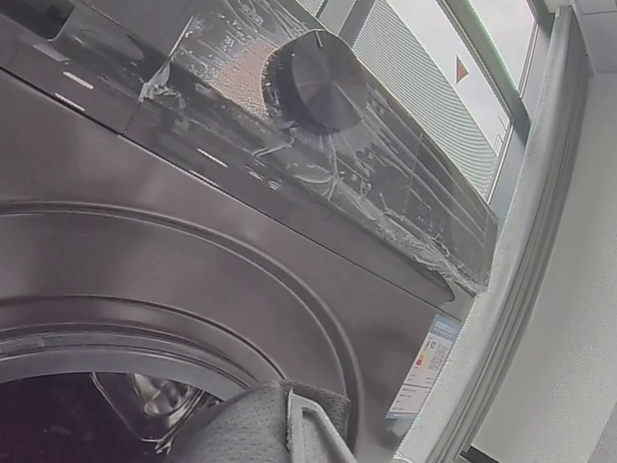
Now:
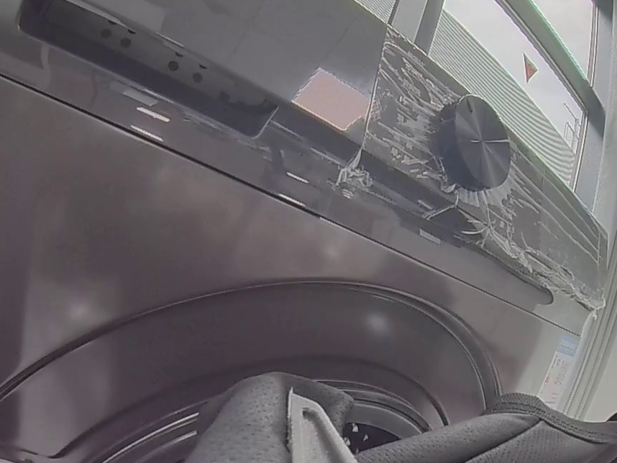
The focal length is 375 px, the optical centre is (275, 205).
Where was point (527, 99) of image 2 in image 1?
[456, 99]
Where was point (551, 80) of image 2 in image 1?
[483, 87]
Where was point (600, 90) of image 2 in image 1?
[528, 101]
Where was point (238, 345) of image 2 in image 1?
[25, 270]
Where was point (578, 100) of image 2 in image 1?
[506, 108]
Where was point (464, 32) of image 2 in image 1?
[398, 23]
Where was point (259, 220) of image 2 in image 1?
[47, 129]
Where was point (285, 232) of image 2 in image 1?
[76, 147]
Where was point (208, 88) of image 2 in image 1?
out of view
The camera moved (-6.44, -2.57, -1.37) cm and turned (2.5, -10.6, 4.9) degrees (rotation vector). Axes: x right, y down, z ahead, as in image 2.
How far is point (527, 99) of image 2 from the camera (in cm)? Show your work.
Match in image 1: (456, 99)
Lens distortion: too large to triangulate
Estimated depth ≈ 147.4 cm
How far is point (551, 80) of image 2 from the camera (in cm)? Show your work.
Match in image 1: (483, 87)
Lens distortion: too large to triangulate
Estimated depth ≈ 158.2 cm
